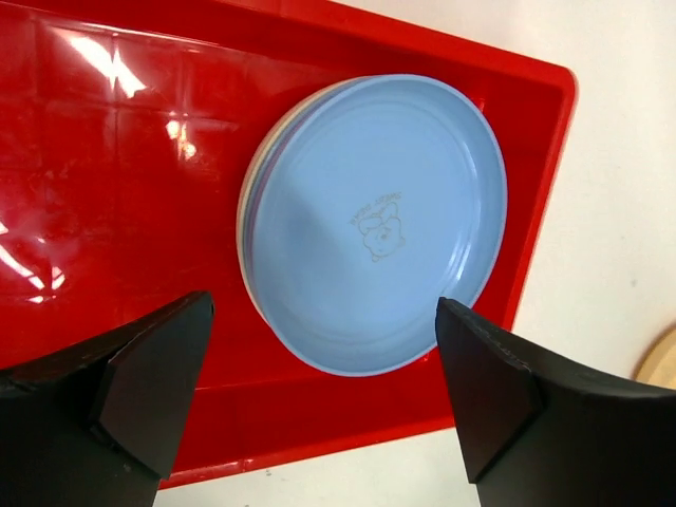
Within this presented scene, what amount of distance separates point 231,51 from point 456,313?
227 mm

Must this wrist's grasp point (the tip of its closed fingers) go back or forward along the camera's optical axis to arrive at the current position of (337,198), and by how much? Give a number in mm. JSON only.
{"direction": "forward", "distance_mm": 116}

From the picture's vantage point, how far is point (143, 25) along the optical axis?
0.235m

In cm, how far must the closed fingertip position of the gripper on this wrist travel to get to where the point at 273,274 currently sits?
11.6

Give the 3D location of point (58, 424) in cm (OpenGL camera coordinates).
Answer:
(-4.8, -2.8, -7.0)

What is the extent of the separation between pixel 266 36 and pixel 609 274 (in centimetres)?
48.4

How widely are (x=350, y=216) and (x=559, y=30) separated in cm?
27.4

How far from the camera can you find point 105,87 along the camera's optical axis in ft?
0.793

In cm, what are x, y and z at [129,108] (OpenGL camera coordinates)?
(-12.7, 9.1, -25.0)

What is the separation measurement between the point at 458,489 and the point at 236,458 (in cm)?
36.8

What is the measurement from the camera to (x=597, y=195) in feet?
1.485

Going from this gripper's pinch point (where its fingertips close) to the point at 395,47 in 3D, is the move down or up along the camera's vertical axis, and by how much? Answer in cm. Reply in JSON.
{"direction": "up", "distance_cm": 13.4}

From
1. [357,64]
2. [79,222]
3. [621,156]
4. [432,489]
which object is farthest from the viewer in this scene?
[432,489]

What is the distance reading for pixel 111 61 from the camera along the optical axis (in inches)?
9.42

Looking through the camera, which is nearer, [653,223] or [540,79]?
[540,79]

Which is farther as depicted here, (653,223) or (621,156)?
(653,223)

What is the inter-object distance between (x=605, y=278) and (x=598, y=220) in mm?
85

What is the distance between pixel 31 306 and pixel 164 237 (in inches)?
3.61

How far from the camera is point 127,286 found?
0.281 m

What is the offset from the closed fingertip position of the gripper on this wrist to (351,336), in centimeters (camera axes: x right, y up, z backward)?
(1.6, -4.0, -15.0)

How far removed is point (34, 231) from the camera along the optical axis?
0.250 meters

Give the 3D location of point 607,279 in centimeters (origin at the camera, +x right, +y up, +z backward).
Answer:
(33.3, -2.7, -50.8)

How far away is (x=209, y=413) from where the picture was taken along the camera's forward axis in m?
0.310

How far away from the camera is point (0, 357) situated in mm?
263

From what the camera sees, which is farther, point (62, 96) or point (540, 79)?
point (540, 79)

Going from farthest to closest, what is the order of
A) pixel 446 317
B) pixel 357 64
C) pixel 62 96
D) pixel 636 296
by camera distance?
pixel 636 296, pixel 357 64, pixel 62 96, pixel 446 317

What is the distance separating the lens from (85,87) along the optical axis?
0.238 meters
